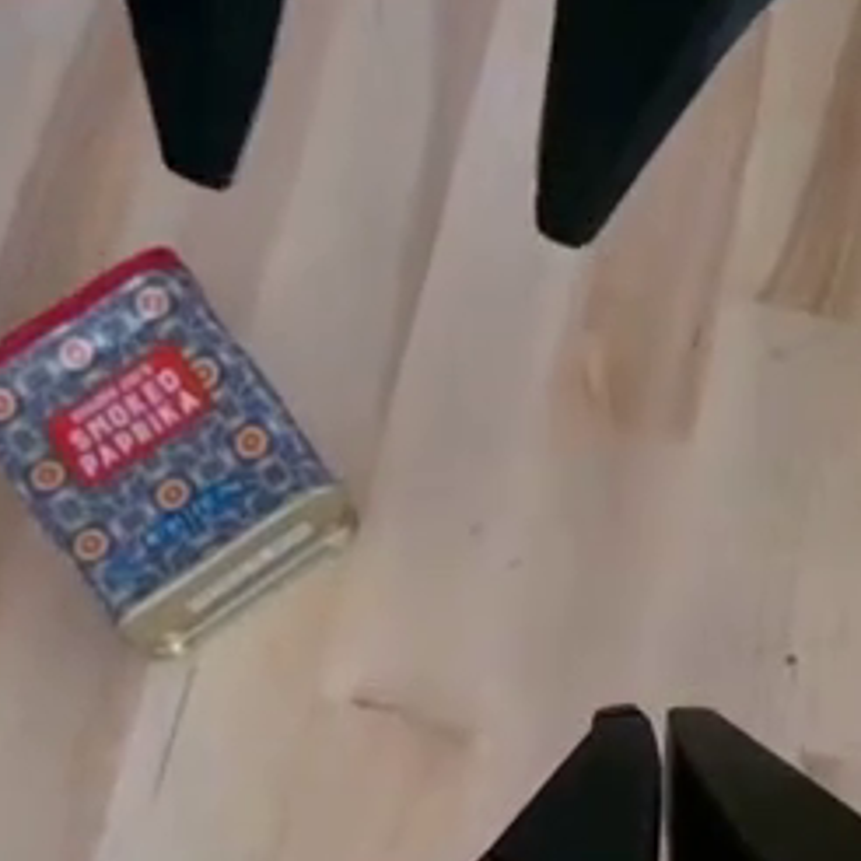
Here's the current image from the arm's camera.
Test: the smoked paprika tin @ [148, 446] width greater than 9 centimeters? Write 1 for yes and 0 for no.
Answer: 0
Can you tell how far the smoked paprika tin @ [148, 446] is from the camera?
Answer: Approximately 279 millimeters.
